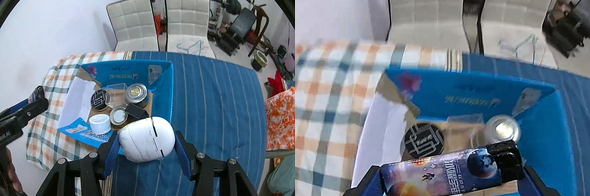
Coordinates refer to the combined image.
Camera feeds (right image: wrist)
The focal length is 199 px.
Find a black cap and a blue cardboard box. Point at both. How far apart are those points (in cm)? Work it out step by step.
Black cap: pixel (424, 140), depth ≈ 36.1 cm
Blue cardboard box: pixel (546, 120), depth ≈ 34.9 cm
Difference in the image plane ≈ 23.4 cm
Depth difference = 36.1 - 34.9 = 1.2 cm
Total distance = √(difference in the image plane² + depth difference²) = √(23.4² + 1.2²) = 23.4 cm
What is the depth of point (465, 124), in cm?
40.7
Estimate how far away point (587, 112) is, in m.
0.459
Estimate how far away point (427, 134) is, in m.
0.368
